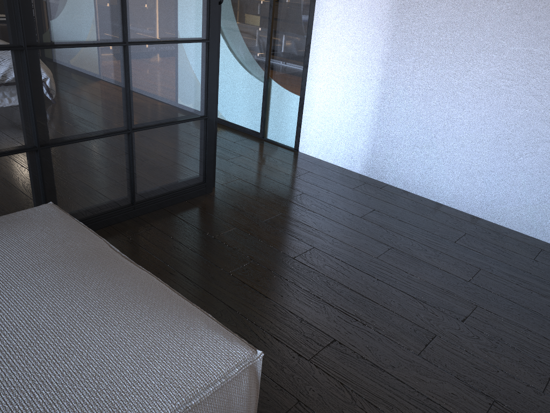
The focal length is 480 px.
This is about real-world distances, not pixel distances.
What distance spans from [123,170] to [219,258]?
62cm

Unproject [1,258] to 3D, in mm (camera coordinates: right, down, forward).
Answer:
(-714, 129, 1245)

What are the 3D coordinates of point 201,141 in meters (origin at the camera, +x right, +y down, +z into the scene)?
(-0.39, -0.36, 2.51)

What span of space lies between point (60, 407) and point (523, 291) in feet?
6.17

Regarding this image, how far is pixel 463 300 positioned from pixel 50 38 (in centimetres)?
190

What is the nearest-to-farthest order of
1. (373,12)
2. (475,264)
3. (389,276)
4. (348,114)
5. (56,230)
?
1. (56,230)
2. (389,276)
3. (475,264)
4. (373,12)
5. (348,114)

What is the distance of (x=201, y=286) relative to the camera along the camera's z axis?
188 centimetres

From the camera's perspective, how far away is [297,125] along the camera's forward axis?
341cm

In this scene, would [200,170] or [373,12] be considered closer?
[200,170]

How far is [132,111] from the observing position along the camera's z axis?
2.14m

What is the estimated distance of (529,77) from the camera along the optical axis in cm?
234

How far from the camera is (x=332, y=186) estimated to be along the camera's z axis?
9.57 feet

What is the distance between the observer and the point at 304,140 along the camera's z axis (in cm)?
339

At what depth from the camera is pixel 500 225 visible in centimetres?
263

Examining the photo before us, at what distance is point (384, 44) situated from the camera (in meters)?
2.79

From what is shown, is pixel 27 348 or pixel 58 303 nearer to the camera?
pixel 27 348

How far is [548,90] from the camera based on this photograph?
230cm

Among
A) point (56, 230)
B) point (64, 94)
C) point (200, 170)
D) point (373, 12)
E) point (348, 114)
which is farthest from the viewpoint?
point (348, 114)

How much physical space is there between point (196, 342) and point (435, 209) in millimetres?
2027

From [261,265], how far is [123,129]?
0.87m

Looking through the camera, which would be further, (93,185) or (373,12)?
(373,12)

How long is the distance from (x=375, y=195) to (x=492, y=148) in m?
0.68

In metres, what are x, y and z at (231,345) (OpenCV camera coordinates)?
(-0.10, 0.31, 1.09)
